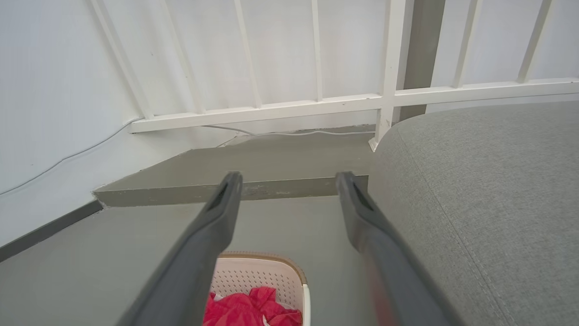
[INFO] point-to-point distance point <460, 304>–point <174, 204> (cm): 80.9
[INFO] distance camera to point <486, 208> (cm): 24.5
[INFO] point <266, 264>–point <95, 259> distance (cm): 56.1
[INFO] farther object (point <460, 304> | point <130, 186>): point <130, 186>
[INFO] estimated depth of point <174, 204> (cm): 81.6
